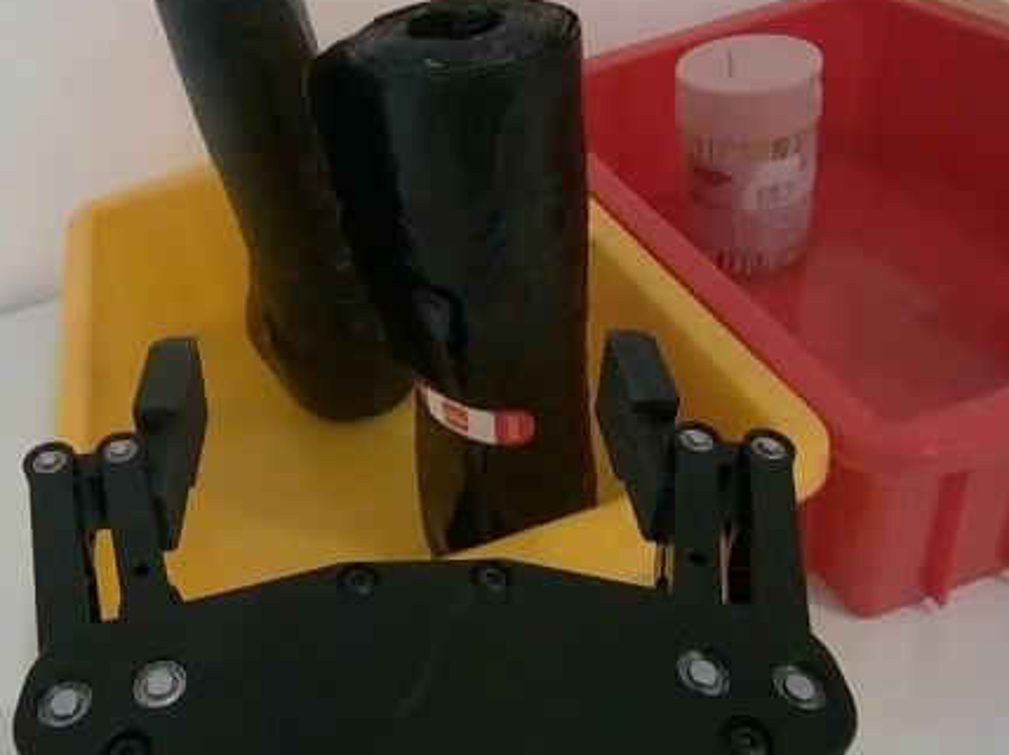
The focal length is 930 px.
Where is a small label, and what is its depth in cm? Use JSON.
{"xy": [483, 419], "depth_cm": 22.8}
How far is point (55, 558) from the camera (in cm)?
13.5
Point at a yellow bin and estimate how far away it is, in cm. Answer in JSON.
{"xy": [269, 483], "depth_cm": 34.1}
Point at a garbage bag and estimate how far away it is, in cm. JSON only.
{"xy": [469, 189], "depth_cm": 18.9}
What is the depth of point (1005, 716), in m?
0.228
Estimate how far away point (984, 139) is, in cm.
37.9
